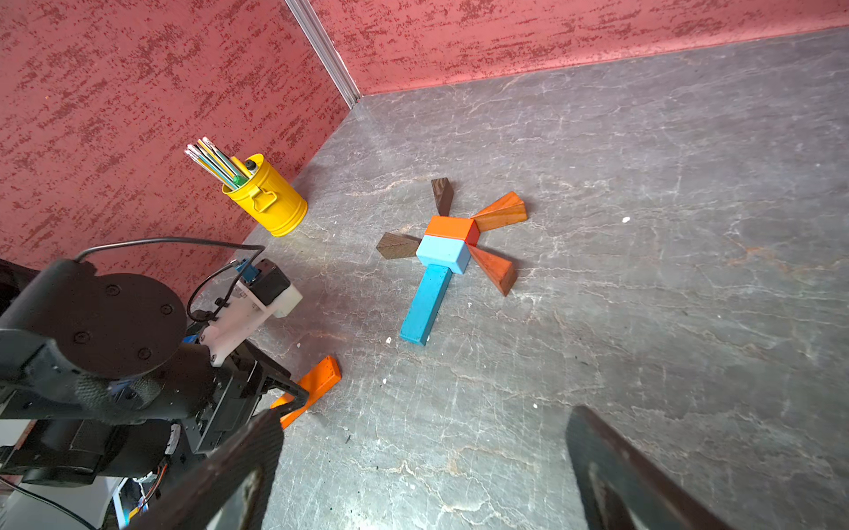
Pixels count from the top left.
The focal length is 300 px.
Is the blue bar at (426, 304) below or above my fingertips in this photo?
above
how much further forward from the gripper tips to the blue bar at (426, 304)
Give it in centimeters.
22
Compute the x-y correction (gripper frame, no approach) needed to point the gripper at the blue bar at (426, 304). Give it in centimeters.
right by 1, down by 11
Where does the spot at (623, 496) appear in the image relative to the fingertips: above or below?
below
